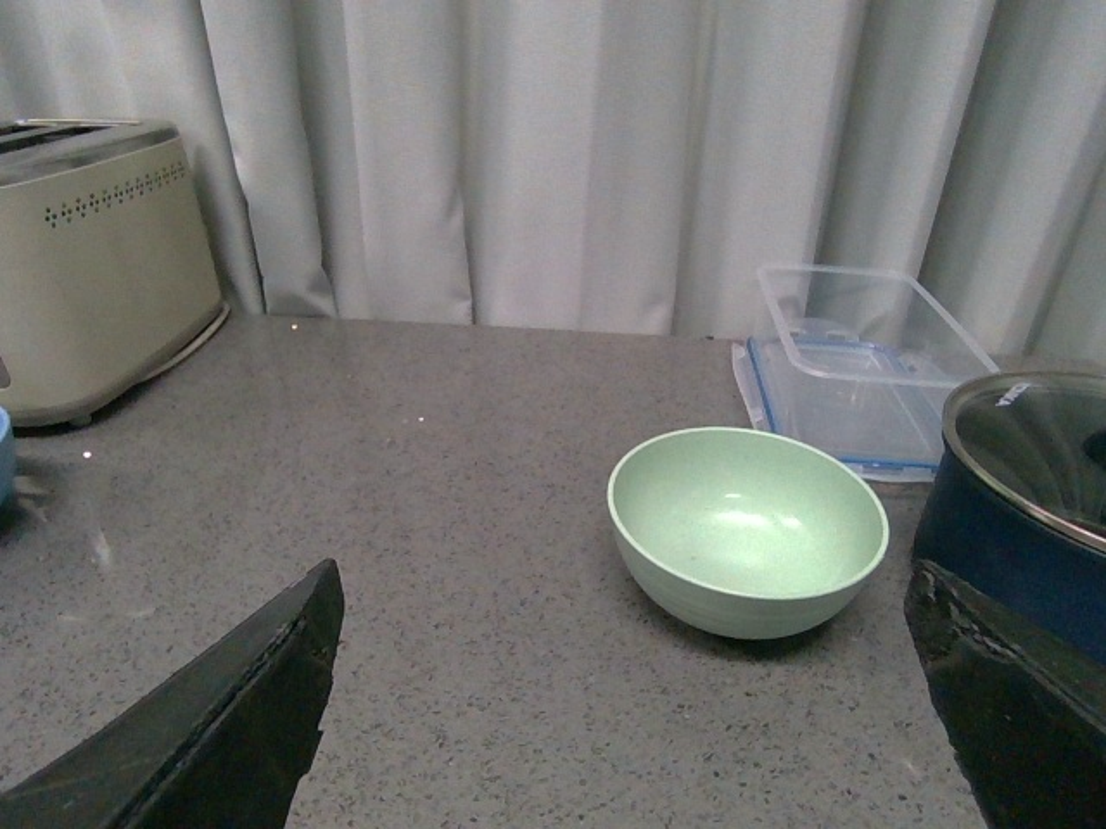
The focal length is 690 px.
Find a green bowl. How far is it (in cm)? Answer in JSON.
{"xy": [747, 531], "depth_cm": 39.7}
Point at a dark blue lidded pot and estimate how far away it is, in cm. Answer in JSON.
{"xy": [1029, 501], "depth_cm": 28.9}
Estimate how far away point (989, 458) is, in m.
0.35
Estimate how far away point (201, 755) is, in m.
0.07
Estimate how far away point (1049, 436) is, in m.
0.36
